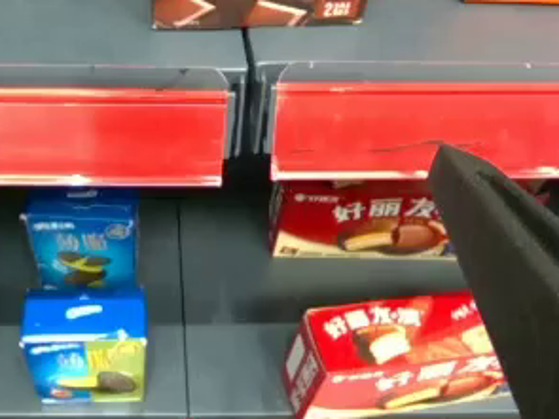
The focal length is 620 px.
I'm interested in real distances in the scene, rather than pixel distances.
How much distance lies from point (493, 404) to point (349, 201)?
204 mm

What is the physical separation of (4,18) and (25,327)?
0.27 m

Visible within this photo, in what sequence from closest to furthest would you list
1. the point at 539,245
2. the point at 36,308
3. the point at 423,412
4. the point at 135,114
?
the point at 539,245, the point at 135,114, the point at 36,308, the point at 423,412

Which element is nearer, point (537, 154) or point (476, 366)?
point (537, 154)

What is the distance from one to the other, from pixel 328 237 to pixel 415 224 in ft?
0.26

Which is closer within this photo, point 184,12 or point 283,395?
point 184,12

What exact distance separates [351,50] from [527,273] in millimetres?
165

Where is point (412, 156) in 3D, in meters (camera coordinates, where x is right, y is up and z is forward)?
(0.050, 0.021, 0.260)

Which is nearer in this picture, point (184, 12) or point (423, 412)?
point (184, 12)

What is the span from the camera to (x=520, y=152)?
0.27 m

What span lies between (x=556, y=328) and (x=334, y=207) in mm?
492

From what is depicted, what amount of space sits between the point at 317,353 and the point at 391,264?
189mm

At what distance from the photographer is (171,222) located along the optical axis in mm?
622

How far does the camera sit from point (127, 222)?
19.39 inches

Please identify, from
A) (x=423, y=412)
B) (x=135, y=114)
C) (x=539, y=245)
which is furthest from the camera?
(x=423, y=412)

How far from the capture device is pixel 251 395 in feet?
1.77

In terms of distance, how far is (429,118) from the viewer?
0.825 feet

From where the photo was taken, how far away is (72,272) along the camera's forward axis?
0.53 m

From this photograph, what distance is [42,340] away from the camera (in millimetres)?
432

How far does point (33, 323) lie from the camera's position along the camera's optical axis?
0.43 m

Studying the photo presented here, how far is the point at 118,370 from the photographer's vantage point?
474 mm

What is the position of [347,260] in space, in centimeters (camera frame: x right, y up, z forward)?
(6.2, -4.9, 63.2)

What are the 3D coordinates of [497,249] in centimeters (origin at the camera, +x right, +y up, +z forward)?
(3.4, -0.6, 10.9)
